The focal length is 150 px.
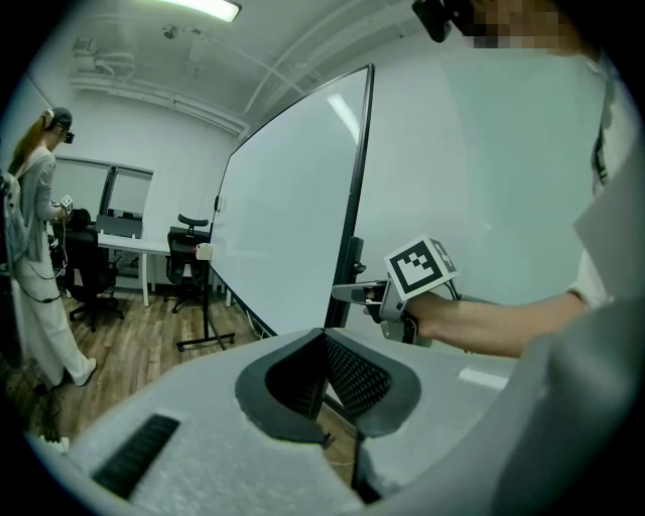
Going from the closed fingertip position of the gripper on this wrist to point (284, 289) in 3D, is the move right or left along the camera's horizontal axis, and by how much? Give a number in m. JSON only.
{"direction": "left", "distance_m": 0.108}

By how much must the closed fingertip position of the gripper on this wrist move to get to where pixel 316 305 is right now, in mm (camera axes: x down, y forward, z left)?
(48, 190, 21)

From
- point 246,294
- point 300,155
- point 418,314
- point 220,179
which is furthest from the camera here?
point 220,179

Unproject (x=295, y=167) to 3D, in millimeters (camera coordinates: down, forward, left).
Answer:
(-256, 401, 80)

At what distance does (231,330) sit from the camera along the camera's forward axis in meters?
1.597

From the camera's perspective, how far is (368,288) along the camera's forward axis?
246 mm

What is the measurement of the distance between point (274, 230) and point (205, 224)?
171.4 cm

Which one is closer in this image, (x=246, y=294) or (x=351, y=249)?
(x=351, y=249)

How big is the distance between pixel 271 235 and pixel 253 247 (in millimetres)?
135

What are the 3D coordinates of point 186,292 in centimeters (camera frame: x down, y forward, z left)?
(59.6, 194.0, 220.7)

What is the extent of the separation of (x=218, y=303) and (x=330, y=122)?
8.856ft

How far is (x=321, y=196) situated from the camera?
32.3cm

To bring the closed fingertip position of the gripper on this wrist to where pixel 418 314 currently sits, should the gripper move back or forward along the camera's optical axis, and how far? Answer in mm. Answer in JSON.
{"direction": "forward", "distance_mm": 80}

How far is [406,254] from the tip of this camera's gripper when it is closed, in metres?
0.148

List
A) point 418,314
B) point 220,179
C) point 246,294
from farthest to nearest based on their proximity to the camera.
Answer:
point 220,179 → point 246,294 → point 418,314

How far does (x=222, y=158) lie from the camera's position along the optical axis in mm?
2341

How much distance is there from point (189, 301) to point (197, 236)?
1172 mm

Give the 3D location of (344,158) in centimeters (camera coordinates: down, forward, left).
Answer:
(-21.8, 30.5, -4.6)

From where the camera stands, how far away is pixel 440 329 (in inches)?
6.75

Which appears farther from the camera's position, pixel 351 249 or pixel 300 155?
pixel 300 155

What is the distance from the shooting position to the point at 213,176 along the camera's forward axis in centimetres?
229.9

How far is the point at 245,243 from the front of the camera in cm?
58.2

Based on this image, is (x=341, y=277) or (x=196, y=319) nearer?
(x=341, y=277)

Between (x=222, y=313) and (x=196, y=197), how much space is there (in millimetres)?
2083

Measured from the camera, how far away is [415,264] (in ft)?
0.601

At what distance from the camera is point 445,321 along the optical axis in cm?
17.0

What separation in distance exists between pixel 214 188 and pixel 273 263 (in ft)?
9.851
